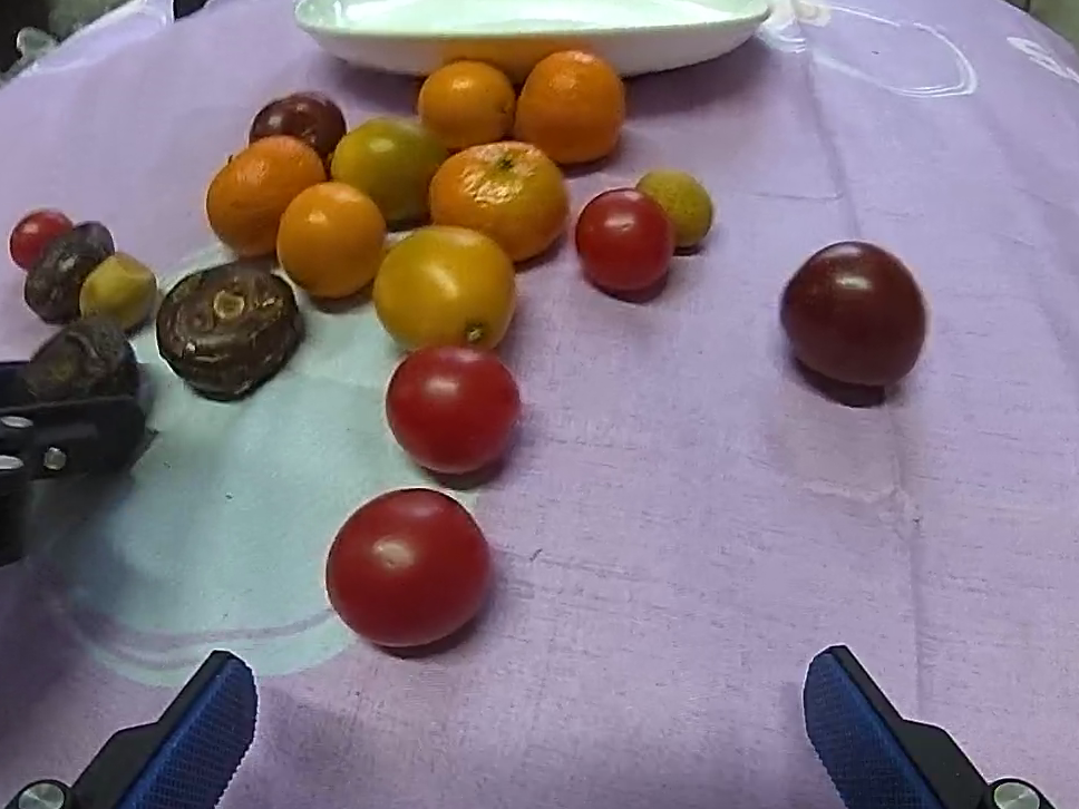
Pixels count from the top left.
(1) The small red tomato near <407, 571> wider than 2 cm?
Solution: Yes
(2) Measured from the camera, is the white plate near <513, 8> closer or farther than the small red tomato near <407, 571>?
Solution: farther
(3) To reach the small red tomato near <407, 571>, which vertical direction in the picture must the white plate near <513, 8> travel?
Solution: down
